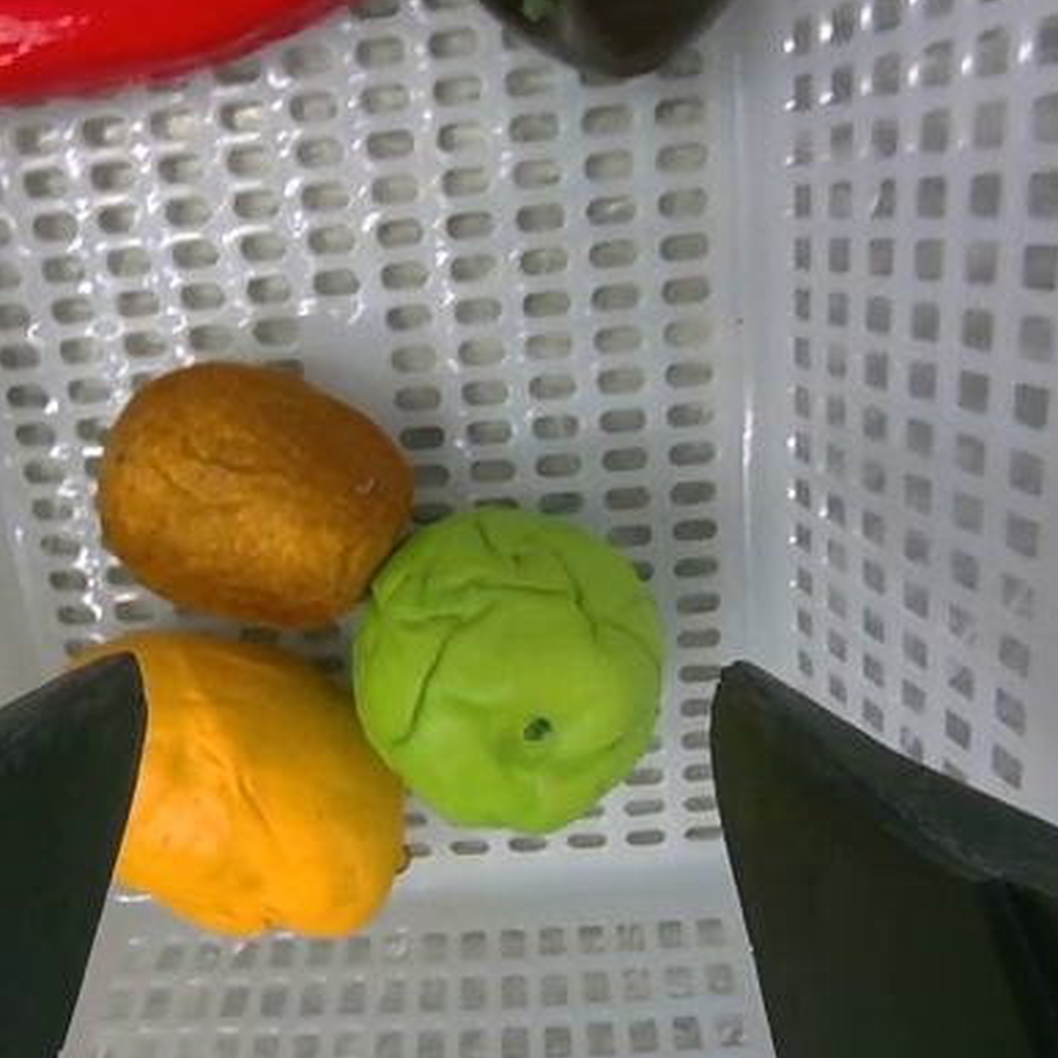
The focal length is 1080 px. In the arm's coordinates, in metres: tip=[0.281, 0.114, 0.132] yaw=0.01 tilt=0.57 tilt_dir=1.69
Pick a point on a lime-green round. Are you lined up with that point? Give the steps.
Lime-green round: at (505, 667)
Spot straight below the gripper: (462, 522)
Gap right in the image: about 0.011 m
Gap up in the image: about -0.021 m
Image right, in the arm's axes = (cos(yaw), sin(yaw)) = (cos(0.01), sin(0.01)) = (1.000, 0.010)
Image up, in the arm's axes = (-sin(yaw), cos(yaw)) = (-0.010, 1.000)
Move = gap right * image right + gap up * image up = 0.011 * (1.000, 0.010) + (-0.021) * (-0.010, 1.000) = (0.011, -0.021) m
New position = tip + move = (0.281, 0.114) + (0.011, -0.021) = (0.292, 0.093) m
Length of the move = sqrt(0.011^2 + (-0.021)^2) = 0.024 m
Lined up (within 0.02 m)? 0.024 >= 0.02, so no
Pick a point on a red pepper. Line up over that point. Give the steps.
Red pepper: at (17, 28)
Spot straight below the gripper: (462, 522)
Gap right in the image: about -0.086 m
Gap up in the image: about 0.096 m
Image right, in the arm's axes = (cos(yaw), sin(yaw)) = (cos(0.01), sin(0.01)) = (1.000, 0.010)
Image up, in the arm's axes = (-sin(yaw), cos(yaw)) = (-0.010, 1.000)
Move = gap right * image right + gap up * image up = -0.086 * (1.000, 0.010) + 0.096 * (-0.010, 1.000) = (-0.087, 0.095) m
New position = tip + move = (0.281, 0.114) + (-0.087, 0.095) = (0.194, 0.209) m
Length of the move = sqrt((-0.087)^2 + 0.095^2) = 0.129 m
Lined up before the move (within 0.02 m)? 0.129 >= 0.02, so no
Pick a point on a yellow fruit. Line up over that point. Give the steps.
Yellow fruit: at (267, 809)
Spot straight below the gripper: (462, 522)
Gap right in the image: about -0.040 m
Gap up in the image: about -0.060 m
Image right, in the arm's axes = (cos(yaw), sin(yaw)) = (cos(0.01), sin(0.01)) = (1.000, 0.010)
Image up, in the arm's axes = (-sin(yaw), cos(yaw)) = (-0.010, 1.000)
Move = gap right * image right + gap up * image up = -0.040 * (1.000, 0.010) + (-0.060) * (-0.010, 1.000) = (-0.039, -0.060) m
New position = tip + move = (0.281, 0.114) + (-0.039, -0.060) = (0.242, 0.054) m
Length of the move = sqrt((-0.039)^2 + (-0.060)^2) = 0.072 m
Lined up before the move (within 0.02 m)? 0.072 >= 0.02, so no
